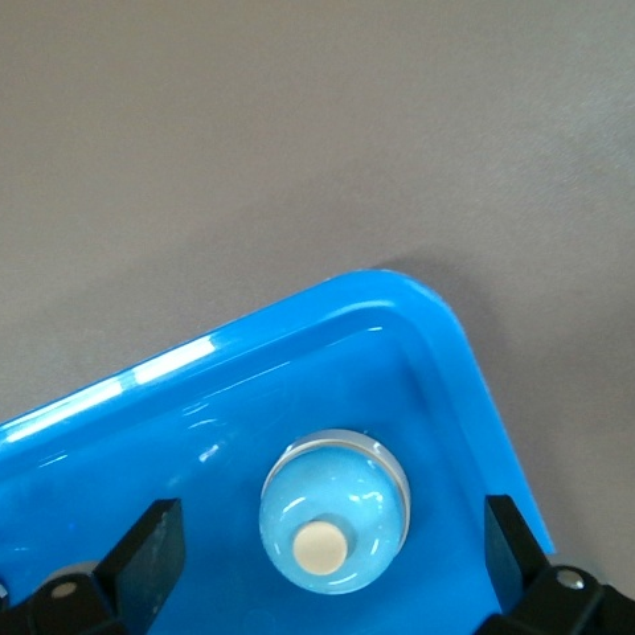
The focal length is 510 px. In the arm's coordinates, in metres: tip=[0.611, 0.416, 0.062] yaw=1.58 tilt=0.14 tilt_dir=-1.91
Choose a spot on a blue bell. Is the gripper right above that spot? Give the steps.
Blue bell: at (336, 511)
Spot straight below the gripper: (350, 467)
Error right in the image ≈ -0.004 m
Error up in the image ≈ -0.014 m
Image right, in the arm's axes = (cos(yaw), sin(yaw)) = (cos(1.58), sin(1.58)) = (-0.009, 1.000)
Image up, in the arm's axes = (-sin(yaw), cos(yaw)) = (-1.000, -0.009)
Move = error right × image right + error up × image up = -0.004 × (-0.009, 1.000) + (-0.014) × (-1.000, -0.009) = (0.014, -0.004) m
New position = tip + move = (0.611, 0.416) + (0.014, -0.004) = (0.625, 0.412) m
Distance to move = √(0.014² + (-0.004)²) = 0.015 m
Lined up (within 0.02 m)? 0.015 < 0.02, so yes
